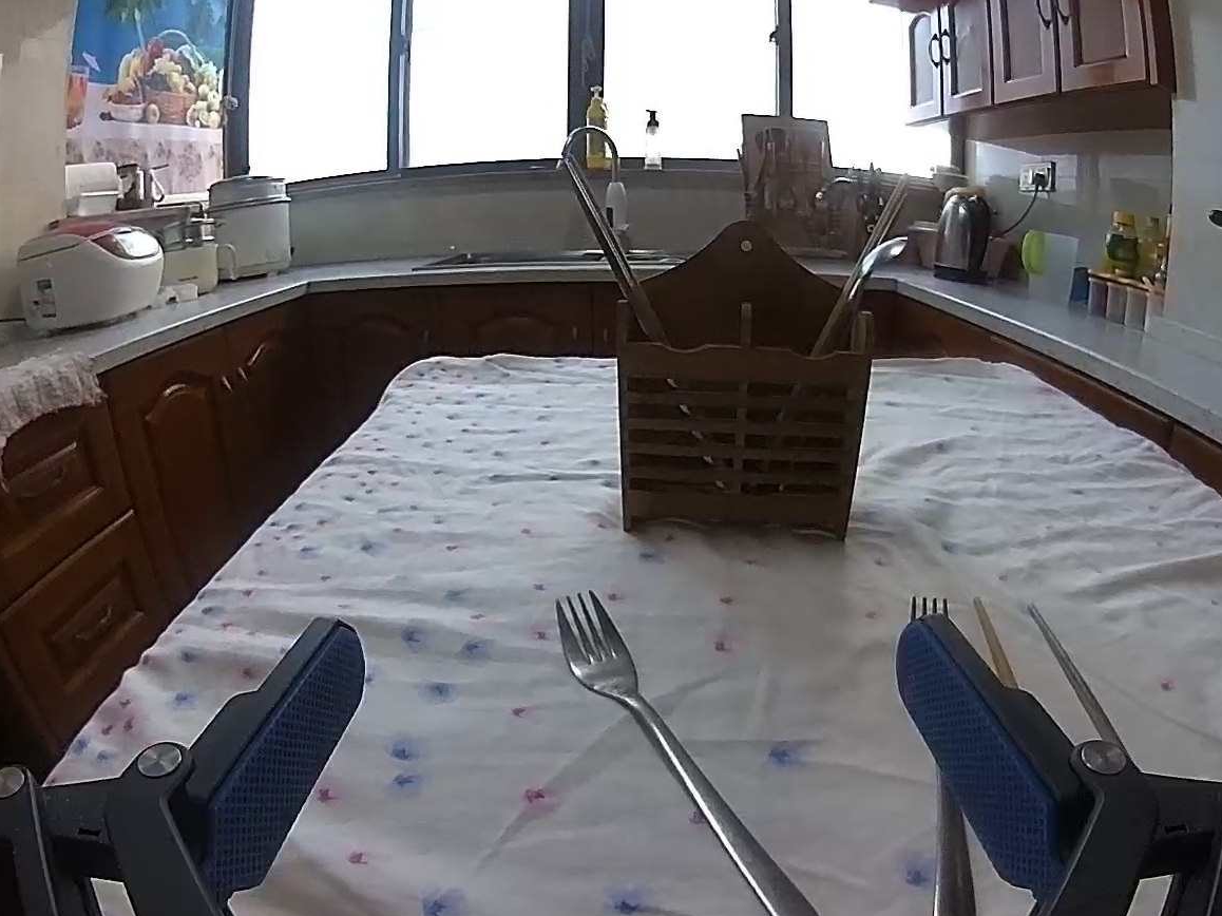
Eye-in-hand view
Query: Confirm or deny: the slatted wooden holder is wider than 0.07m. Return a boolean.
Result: True
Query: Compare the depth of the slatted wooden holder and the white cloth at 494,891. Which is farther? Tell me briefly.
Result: The slatted wooden holder is deeper.
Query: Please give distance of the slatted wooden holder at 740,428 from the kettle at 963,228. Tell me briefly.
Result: It's about 1.367m.
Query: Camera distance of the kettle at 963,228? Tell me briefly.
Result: Roughly 1.389m from the viewpoint.
